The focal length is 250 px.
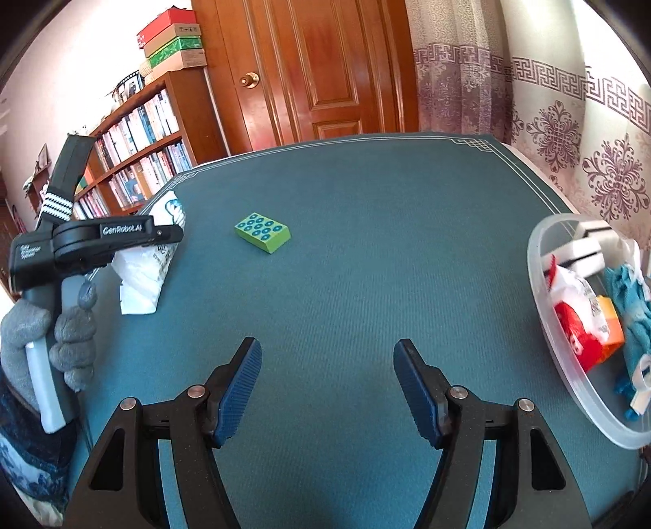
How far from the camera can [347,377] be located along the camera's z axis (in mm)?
143

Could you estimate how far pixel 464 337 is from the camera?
14.4 cm

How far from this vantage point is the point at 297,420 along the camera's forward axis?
129 mm

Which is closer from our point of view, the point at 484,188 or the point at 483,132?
the point at 484,188

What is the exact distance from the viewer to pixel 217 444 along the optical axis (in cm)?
5.7

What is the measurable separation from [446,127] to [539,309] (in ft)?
1.69

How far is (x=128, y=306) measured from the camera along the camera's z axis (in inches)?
7.70

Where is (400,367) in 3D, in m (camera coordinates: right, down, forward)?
(0.032, 0.040, 0.101)

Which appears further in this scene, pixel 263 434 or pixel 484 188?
pixel 484 188

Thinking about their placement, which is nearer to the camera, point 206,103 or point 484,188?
point 484,188

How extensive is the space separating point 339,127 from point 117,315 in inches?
37.57

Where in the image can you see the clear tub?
(570, 390)

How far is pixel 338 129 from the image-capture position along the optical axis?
873mm

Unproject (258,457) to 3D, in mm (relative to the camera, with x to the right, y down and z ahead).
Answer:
(-39, 106, 114)

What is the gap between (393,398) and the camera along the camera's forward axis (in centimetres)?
12.9

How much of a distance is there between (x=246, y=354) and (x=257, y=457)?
0.08 metres

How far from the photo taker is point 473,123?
0.40 metres

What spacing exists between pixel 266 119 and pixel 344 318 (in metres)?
1.00
